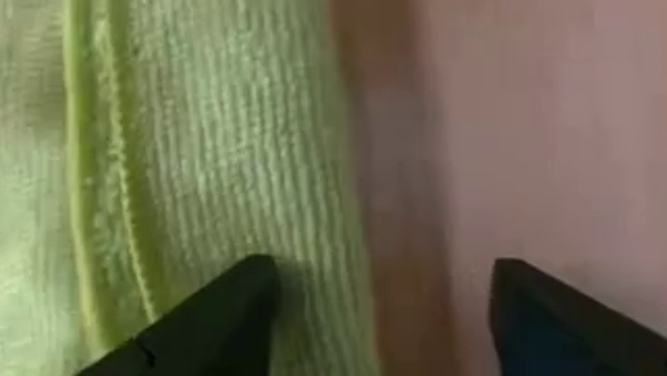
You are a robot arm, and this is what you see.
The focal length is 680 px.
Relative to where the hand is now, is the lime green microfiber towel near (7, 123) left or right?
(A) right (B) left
(B) left
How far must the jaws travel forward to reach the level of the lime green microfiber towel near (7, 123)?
1.3 cm
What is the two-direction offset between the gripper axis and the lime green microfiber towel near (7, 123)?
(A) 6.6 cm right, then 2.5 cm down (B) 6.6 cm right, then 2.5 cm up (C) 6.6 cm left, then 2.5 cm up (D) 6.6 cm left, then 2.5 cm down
(C) 6.6 cm left, then 2.5 cm up
